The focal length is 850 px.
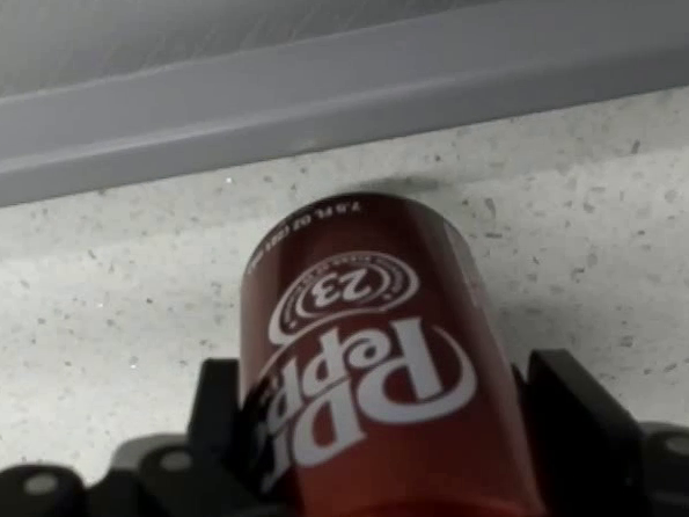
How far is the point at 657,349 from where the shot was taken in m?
0.250

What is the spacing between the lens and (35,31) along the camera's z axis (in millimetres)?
185

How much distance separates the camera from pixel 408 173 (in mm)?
215

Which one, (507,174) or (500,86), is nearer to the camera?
(500,86)

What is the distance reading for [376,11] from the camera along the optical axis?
19.0cm

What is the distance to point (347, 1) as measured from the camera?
18.9 cm

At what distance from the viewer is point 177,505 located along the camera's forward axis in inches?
4.18

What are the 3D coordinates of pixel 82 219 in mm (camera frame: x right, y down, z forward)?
(-68, -10, 215)

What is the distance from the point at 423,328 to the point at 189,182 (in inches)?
3.35

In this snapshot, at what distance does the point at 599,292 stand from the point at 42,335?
0.155 meters

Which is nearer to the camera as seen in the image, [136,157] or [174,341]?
[136,157]

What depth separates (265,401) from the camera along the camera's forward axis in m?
0.149

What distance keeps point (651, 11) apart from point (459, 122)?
1.73 inches

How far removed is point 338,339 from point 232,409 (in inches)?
0.90

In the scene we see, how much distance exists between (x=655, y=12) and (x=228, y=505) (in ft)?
0.458

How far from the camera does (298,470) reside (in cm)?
13.2

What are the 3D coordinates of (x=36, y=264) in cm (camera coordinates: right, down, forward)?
(-8.4, 0.1, 22.1)

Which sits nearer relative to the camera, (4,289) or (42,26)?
(42,26)

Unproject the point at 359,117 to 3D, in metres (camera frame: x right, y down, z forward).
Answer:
(0.003, -0.030, 0.186)

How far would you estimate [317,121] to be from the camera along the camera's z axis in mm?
186

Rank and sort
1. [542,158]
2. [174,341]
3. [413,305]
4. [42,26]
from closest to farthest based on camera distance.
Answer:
[413,305] → [42,26] → [542,158] → [174,341]

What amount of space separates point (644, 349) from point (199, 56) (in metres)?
0.148

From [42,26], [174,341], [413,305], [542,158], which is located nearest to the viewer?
[413,305]
